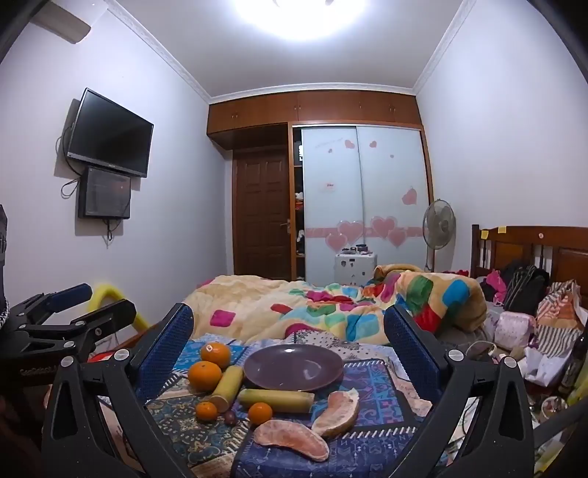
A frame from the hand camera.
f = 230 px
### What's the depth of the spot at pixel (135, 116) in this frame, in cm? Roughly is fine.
116 centimetres

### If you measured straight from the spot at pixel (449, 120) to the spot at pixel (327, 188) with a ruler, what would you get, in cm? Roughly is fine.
147 centimetres

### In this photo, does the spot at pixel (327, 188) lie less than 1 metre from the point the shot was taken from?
no

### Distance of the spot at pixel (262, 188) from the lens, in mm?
3018 millimetres

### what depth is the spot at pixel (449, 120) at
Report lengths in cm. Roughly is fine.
146 centimetres

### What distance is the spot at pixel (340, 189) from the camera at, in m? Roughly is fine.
2.28 metres

